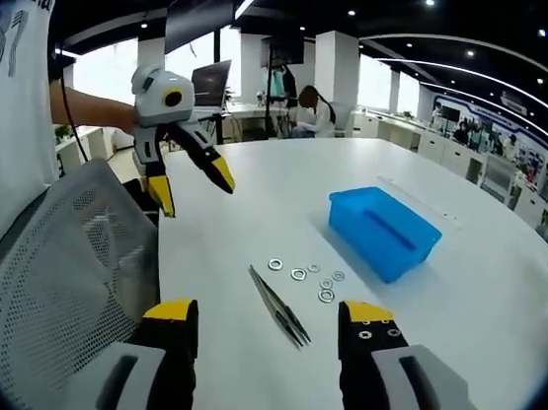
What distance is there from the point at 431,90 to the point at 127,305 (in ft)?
24.850

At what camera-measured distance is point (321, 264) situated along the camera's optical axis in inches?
10.50

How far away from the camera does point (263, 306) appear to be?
0.209 metres

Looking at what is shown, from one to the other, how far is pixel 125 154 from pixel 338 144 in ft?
13.217

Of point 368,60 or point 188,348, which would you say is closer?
point 188,348

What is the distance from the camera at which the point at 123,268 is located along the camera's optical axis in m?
0.217

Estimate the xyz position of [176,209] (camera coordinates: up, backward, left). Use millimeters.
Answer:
(-8, -369, 187)

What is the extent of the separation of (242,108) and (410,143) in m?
2.659

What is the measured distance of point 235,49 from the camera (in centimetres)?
331.1

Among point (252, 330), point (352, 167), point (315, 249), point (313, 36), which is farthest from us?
point (313, 36)

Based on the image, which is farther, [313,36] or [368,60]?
[368,60]

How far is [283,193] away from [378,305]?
0.950ft

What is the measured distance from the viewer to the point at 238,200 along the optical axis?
406 mm

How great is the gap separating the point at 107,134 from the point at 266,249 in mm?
4331

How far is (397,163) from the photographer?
71.1cm

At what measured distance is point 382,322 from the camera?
0.077 m

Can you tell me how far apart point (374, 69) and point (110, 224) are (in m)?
5.868

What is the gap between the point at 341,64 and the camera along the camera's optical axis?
336.5 cm

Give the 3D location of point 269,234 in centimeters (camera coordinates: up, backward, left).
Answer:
(-4.5, -32.0, 0.8)

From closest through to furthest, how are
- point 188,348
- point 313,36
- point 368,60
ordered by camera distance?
point 188,348 → point 313,36 → point 368,60

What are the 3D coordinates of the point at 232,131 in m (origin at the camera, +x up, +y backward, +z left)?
(1.005, -2.691, 0.561)

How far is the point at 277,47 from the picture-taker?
5.151ft

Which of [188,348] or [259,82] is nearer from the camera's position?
[188,348]
